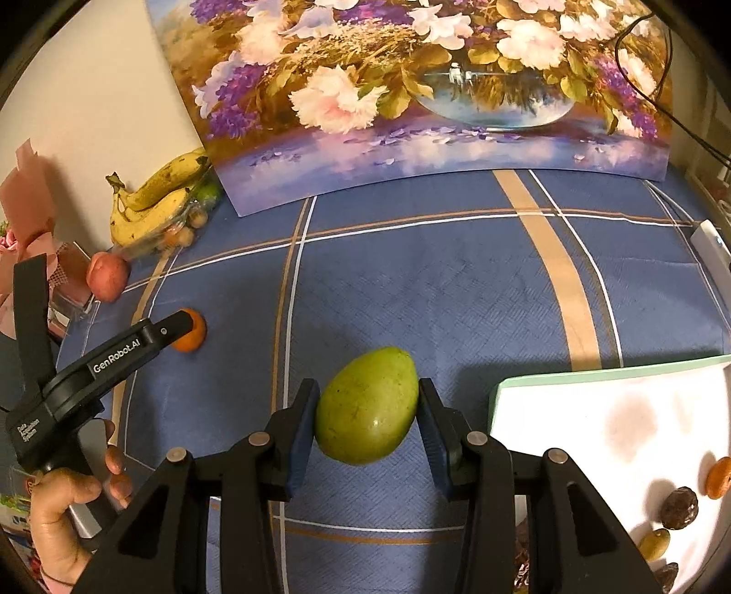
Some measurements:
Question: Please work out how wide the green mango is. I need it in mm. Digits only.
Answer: 36

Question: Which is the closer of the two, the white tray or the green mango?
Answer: green mango

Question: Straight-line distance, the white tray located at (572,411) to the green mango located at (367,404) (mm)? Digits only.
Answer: 133

